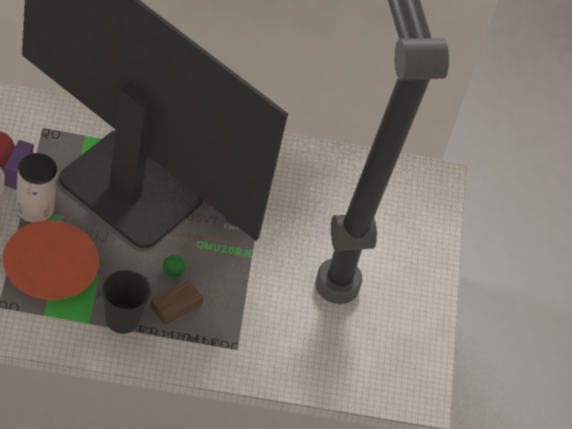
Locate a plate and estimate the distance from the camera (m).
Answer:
(50, 260), 3.311 m

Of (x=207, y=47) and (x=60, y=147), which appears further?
(x=207, y=47)

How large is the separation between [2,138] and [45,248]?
21.6 centimetres

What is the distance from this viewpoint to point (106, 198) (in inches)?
133.68

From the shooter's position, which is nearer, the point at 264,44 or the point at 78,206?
the point at 78,206

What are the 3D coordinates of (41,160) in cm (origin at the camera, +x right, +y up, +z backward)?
(-41.4, 9.2, -328.4)

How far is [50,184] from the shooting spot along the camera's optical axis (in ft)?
10.752

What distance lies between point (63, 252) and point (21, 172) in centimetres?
16.2

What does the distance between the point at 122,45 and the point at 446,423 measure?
827mm

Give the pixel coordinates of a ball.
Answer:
[173, 265]

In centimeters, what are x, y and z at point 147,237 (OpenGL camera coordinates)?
(-24.1, -4.0, -336.0)

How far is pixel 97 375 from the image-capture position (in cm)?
321.3

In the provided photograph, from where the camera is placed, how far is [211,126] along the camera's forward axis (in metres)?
3.126

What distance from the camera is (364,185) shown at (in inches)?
121.12

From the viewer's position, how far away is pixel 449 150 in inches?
178.75

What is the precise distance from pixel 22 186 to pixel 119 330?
29.6 cm

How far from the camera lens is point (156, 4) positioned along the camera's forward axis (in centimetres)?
371.8

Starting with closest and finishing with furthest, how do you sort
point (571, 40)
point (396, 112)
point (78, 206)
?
point (396, 112) < point (78, 206) < point (571, 40)

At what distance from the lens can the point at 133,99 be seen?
3187mm
